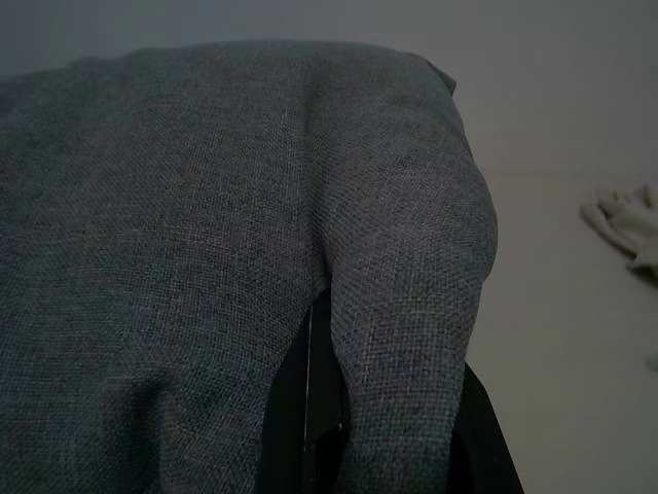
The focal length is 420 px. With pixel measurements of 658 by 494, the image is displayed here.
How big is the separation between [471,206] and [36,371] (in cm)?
10.2

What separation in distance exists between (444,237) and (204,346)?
0.054 m

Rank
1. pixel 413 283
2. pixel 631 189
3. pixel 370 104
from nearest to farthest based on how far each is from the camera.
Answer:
1. pixel 413 283
2. pixel 370 104
3. pixel 631 189

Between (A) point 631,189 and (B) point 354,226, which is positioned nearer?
(B) point 354,226

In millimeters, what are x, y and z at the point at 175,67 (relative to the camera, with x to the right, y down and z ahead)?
(-61, -69, 163)

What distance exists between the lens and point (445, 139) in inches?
4.81

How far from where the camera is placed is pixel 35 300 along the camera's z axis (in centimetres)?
9.8

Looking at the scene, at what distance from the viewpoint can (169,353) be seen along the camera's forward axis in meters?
0.083

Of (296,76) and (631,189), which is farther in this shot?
(631,189)

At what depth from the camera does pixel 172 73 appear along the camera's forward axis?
15.9 centimetres

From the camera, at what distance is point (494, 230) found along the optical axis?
0.100 meters

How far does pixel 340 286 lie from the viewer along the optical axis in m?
0.085

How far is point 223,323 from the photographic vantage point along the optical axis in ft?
0.295

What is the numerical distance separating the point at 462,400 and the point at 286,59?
0.144 m

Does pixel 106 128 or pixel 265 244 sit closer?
pixel 265 244

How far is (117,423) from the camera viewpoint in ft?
0.258

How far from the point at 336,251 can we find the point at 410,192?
2.2cm

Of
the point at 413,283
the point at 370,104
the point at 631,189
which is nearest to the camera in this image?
the point at 413,283

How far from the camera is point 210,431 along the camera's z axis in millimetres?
78

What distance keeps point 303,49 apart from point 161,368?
0.460 feet

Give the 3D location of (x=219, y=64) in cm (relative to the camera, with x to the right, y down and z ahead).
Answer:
(-4.3, -7.0, 16.2)

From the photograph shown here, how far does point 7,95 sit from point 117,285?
12.5 cm

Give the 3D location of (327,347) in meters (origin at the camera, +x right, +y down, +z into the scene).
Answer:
(0.000, 0.019, 0.076)
